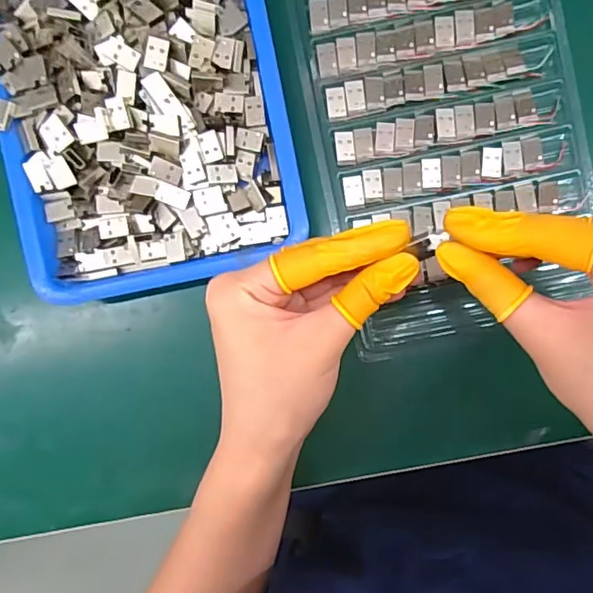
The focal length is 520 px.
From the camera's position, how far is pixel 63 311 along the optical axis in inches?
14.91

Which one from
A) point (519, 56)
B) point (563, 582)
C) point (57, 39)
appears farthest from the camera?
point (57, 39)

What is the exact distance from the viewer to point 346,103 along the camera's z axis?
0.330 meters

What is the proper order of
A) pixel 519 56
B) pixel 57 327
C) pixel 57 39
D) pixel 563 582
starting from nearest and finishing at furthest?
pixel 563 582 → pixel 519 56 → pixel 57 39 → pixel 57 327

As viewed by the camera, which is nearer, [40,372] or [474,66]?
[474,66]

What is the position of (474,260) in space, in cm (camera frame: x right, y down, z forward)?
(7.6, -1.5, 21.0)

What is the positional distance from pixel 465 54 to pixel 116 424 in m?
0.331

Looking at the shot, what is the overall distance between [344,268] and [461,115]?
0.154 metres

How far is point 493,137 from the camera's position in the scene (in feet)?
1.020

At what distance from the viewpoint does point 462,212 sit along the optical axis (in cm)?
20.7

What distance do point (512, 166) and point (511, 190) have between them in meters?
0.015

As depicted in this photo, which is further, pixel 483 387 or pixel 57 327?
pixel 57 327

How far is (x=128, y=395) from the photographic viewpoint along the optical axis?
1.234 feet

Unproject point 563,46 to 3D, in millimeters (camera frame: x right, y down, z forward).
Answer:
(169, -157, 307)

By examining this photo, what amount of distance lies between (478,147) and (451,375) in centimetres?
14.5

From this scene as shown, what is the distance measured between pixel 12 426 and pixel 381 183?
29.3 cm

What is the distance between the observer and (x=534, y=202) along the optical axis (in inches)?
11.95

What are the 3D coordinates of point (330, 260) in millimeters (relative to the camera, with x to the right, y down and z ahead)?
(17, -15, 230)

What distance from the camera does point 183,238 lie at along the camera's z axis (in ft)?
1.118

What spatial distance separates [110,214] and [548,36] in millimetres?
292

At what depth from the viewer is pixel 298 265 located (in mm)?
230

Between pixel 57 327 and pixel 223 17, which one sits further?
pixel 57 327

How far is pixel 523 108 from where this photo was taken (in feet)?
1.004
